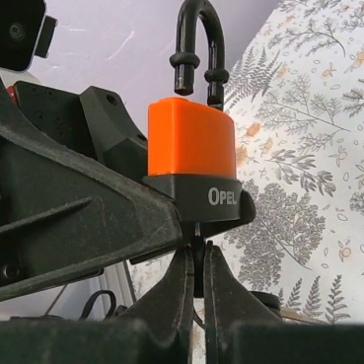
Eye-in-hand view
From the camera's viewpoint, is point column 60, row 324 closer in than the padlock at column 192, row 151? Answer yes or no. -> yes
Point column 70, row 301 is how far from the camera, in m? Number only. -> 0.716
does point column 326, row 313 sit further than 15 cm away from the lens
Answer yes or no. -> yes
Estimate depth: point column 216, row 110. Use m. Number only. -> 0.139
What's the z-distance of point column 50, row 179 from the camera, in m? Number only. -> 0.143
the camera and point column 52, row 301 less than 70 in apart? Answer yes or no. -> yes
